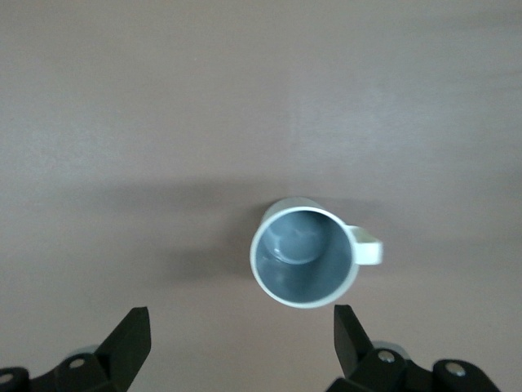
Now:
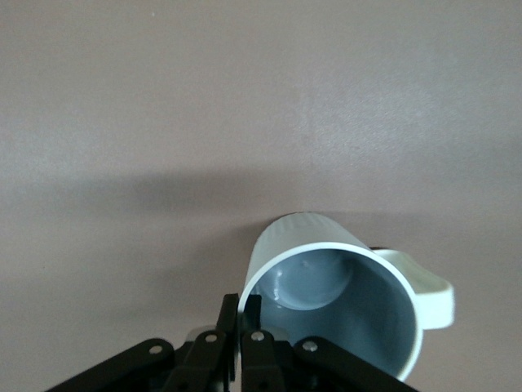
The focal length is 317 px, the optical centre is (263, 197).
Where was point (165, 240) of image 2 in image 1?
[196, 212]
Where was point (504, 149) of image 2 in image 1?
[427, 156]
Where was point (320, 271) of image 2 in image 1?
[301, 235]
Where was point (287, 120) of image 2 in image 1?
[281, 132]
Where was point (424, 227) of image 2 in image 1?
[373, 208]
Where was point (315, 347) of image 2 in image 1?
on the gripper
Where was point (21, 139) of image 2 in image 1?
[100, 139]
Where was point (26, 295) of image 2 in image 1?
[97, 247]
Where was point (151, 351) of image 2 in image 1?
on the gripper
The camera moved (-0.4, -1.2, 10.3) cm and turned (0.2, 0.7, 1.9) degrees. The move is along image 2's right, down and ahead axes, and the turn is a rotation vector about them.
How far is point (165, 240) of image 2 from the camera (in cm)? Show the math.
Match in image 1: (196, 212)
Lens distortion: small
Corrected for the turn = (196, 212) rotated by (-0.2, -0.7, -1.9) degrees = (192, 215)
Parallax in x = 192 - 165 = 27 px
Pixels from centre = 192 - 263 = -71 px
Depth = (focal length * move right - pixels from centre * move ahead) / parallax = (317 * (-0.4) - (-71) * 10.3) / 27 = (-126.8 - (-731.3)) / 27 = 604.5 / 27 = 22.4 cm
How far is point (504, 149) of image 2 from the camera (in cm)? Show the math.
Match in image 1: (427, 156)
Lens distortion: small
Corrected for the turn = (427, 156) rotated by (-0.2, -0.7, -1.9) degrees = (421, 152)
Parallax in x = 421 - 504 = -83 px
Pixels from centre = 421 - 263 = 158 px
Depth = (focal length * move right - pixels from centre * move ahead) / parallax = (317 * (-0.4) - 158 * 10.3) / (-83) = (-126.8 - 1627.4) / (-83) = -1754.2 / (-83) = 21.1 cm
